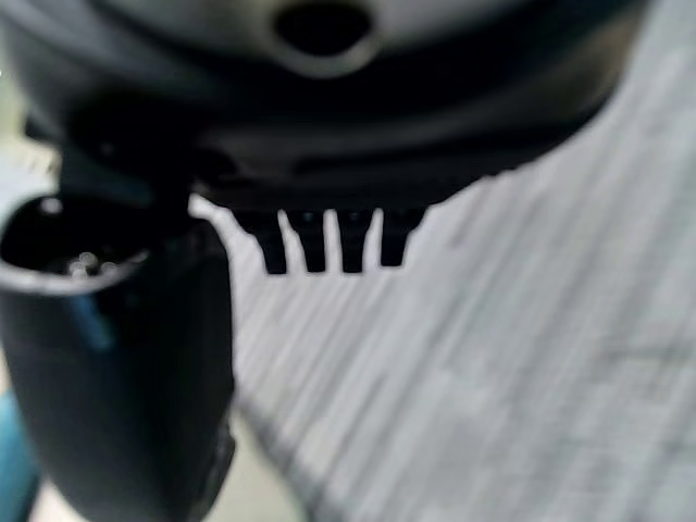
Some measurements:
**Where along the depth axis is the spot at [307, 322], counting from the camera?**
91.6 centimetres

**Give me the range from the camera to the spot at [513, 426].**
52.8 centimetres

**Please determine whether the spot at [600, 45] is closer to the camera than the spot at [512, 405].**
yes

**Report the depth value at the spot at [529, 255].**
61.3 centimetres

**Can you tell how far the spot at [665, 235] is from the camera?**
49.3 centimetres

